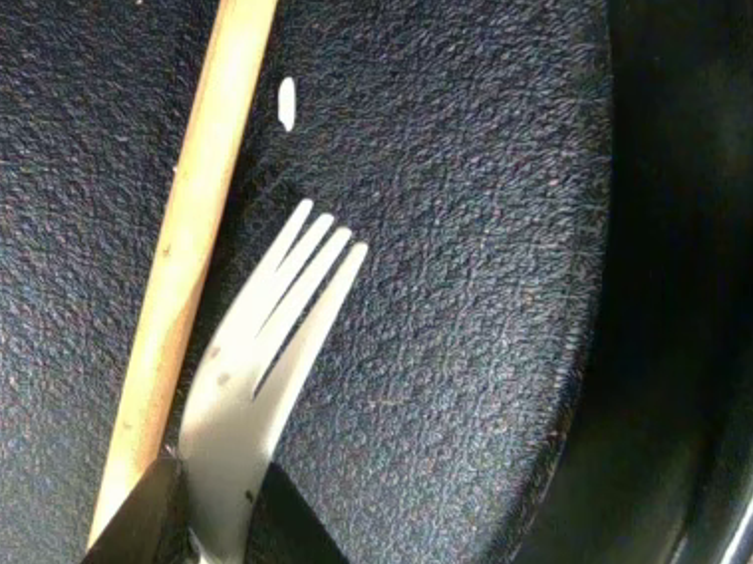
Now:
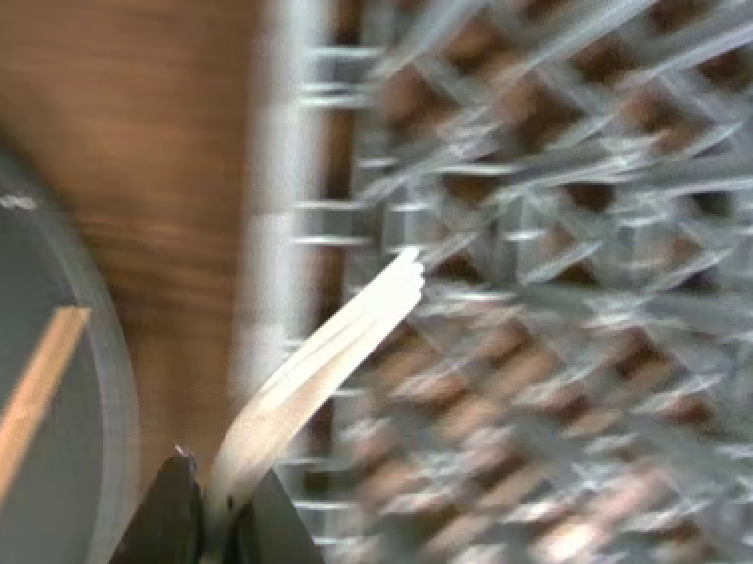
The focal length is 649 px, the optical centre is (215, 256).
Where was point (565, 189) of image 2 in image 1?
out of view
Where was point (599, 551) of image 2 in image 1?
out of view
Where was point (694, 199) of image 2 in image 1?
out of view
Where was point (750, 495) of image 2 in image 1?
out of view
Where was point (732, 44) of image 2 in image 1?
out of view
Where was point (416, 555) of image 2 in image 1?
out of view
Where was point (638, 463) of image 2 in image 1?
out of view
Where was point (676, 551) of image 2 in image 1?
out of view
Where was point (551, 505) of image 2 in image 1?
out of view
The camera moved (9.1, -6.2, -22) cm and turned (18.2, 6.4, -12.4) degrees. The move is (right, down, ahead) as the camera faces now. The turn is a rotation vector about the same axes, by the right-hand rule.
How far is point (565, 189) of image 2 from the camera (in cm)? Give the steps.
Same point in image 1: out of view, so can't triangulate
Depth ≈ 28.0 cm
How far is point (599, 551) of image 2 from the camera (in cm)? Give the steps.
Same point in image 1: out of view, so can't triangulate
Depth ≈ 28.7 cm
